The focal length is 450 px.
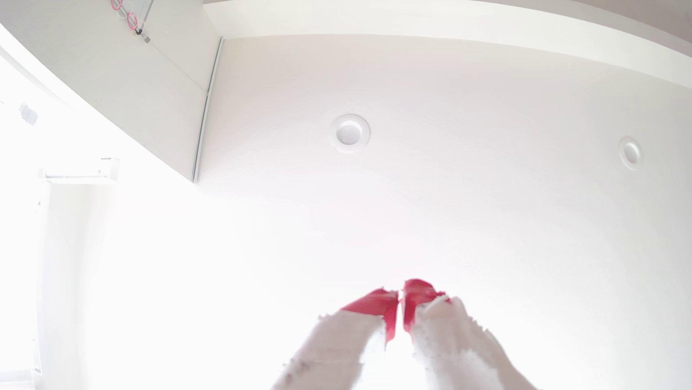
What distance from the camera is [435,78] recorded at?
174.0cm

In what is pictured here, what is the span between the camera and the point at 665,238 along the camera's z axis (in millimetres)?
1561

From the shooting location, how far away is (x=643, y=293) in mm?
1515

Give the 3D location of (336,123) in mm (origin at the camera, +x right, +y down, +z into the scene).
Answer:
(-105, -314, 1707)

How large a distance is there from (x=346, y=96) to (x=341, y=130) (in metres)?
0.145

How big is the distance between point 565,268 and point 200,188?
1.469m

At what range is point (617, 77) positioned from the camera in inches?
68.30

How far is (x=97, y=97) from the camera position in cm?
96.1

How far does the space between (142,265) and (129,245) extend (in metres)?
0.115

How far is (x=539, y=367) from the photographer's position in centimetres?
147.8

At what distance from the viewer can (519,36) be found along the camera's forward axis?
1.708 m

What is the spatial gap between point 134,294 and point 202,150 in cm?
67.4

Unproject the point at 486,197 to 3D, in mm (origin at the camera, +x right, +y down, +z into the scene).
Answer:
(463, -26, 1625)

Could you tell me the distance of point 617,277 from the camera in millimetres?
1537

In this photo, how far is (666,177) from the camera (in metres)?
1.622

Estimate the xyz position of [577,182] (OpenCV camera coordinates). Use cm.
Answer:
(87.5, -9.0, 163.0)

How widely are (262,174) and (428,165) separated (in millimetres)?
630

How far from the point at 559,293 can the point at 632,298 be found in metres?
0.390
